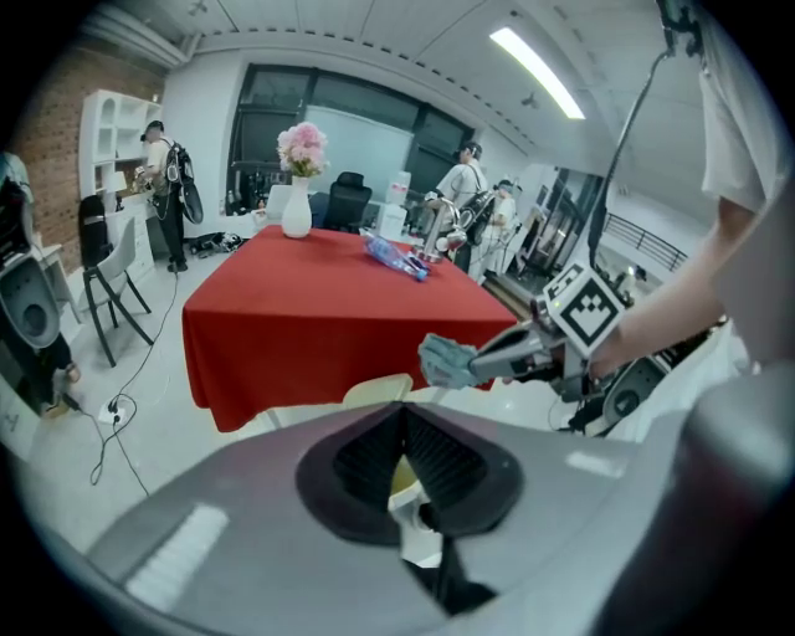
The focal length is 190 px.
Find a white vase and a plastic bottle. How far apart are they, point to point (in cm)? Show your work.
White vase: pixel (296, 219), depth ≈ 54.0 cm
Plastic bottle: pixel (377, 246), depth ≈ 55.0 cm
Offset across the image ≈ 29.4 cm
Depth offset = 55.0 - 54.0 = 1.0 cm
Distance = √(offset across the image² + depth offset²) = √(29.4² + 1.0²) = 29.4 cm
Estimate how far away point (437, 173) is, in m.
2.763
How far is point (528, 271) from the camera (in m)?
4.206
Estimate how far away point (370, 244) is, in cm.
55.2
